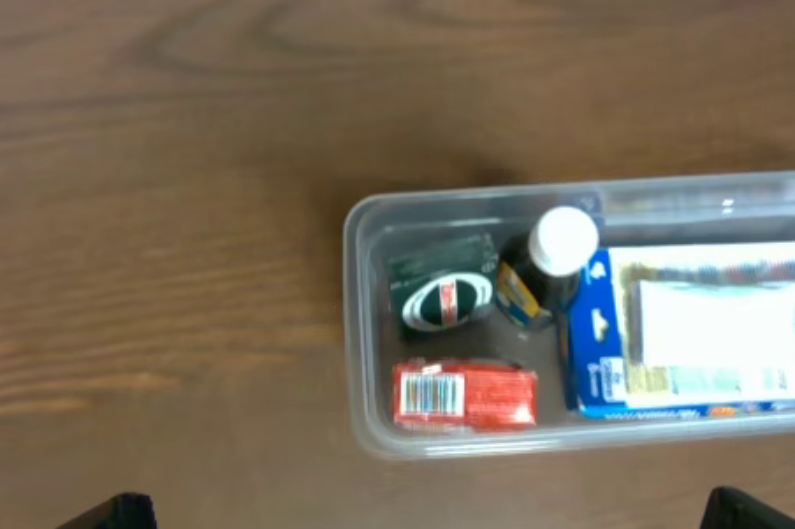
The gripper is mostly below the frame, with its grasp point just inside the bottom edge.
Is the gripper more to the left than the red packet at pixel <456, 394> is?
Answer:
yes
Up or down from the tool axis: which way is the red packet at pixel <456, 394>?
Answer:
It's down in the gripper's frame.
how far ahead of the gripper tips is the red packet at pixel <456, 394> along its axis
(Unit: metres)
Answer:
Around 0.167 m forward.
